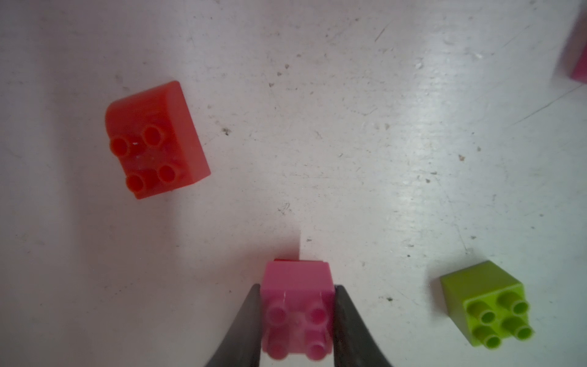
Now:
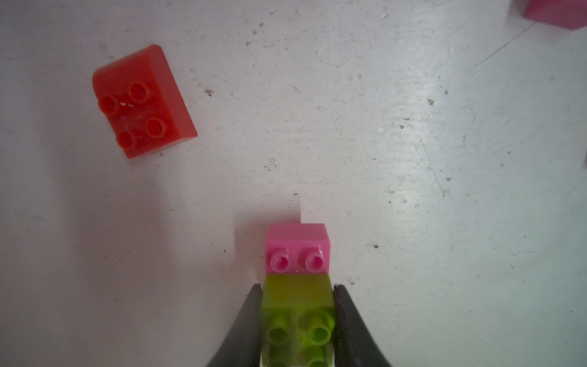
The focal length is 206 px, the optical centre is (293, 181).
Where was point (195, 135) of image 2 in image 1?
[208, 174]
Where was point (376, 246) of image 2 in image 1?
[390, 299]
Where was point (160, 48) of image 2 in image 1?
[178, 83]
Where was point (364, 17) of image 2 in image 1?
[397, 67]
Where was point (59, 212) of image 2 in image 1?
[61, 238]
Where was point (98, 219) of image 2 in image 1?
[100, 249]
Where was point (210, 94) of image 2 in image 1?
[227, 133]
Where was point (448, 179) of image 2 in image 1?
[472, 237]
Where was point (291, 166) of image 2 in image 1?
[306, 211]
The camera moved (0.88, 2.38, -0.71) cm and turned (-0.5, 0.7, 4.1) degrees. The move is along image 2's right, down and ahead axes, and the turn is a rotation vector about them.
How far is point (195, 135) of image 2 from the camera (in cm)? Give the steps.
Same point in image 1: (208, 174)
Lens distortion: small
With the camera's turn undone = (208, 174) rotated by (0.5, -0.7, -4.1) degrees = (205, 178)
Parallax in y = 178 - 135 = 43 px
Pixels from centre = 178 - 181 = -3 px
Depth = (focal length * move down - pixels from centre * move ahead) / parallax = (206 * 2.38 - (-3) * (-0.71)) / 43 = (490.28 - 2.13) / 43 = 488.15 / 43 = 11.4 cm
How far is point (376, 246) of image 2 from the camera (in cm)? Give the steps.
Same point in image 1: (390, 299)
Lens distortion: small, but non-square pixels can throw off triangulation
Depth ≈ 14.0 cm
